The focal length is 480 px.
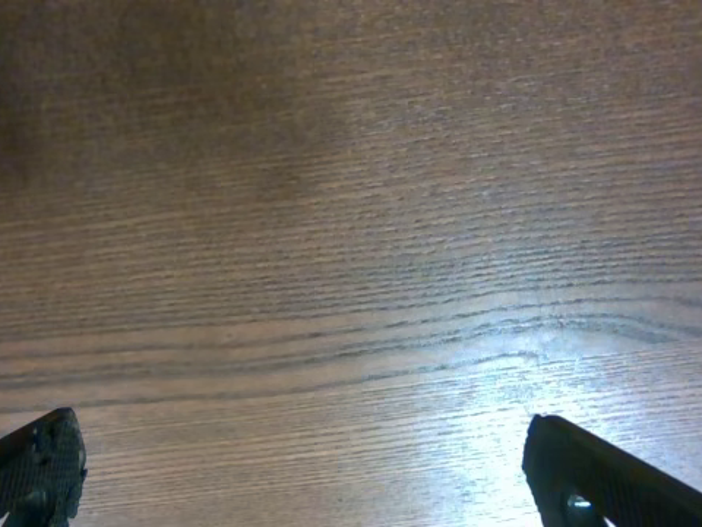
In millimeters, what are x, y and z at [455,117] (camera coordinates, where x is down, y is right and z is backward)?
(-48, 34, -158)

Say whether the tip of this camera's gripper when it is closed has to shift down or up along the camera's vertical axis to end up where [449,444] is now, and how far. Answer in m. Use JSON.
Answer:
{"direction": "down", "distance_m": 0.034}

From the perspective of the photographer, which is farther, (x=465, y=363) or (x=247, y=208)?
(x=465, y=363)

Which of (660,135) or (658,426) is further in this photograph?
(658,426)

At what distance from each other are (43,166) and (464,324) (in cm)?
15.3

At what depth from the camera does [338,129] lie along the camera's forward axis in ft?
0.507

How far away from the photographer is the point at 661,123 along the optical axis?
0.166 m

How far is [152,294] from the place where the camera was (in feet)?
0.522

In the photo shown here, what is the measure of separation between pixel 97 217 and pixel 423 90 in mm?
115

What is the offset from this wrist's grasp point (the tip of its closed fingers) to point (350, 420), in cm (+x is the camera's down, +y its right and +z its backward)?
(2.4, 0.8, -8.3)

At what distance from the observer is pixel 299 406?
174 mm

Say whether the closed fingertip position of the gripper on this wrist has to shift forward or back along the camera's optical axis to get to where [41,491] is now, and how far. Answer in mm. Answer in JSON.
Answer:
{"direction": "back", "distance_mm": 19}

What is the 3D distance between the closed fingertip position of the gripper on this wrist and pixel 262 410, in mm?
84

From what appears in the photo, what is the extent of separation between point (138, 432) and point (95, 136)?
10.6 centimetres

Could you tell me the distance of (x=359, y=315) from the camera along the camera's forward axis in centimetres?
16.9

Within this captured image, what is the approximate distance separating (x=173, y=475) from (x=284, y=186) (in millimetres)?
117

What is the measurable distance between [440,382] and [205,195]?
107 millimetres

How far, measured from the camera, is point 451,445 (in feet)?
0.604

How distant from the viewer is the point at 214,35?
0.144 m

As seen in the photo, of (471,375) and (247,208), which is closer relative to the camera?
(247,208)

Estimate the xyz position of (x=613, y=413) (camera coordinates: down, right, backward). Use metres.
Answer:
(0.057, 0.099, -0.188)

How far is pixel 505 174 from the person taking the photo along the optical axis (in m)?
0.164

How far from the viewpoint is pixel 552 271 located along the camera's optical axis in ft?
0.567

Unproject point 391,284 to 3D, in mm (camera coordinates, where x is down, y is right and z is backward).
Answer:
(7, 14, -168)

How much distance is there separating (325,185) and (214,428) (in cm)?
9.8
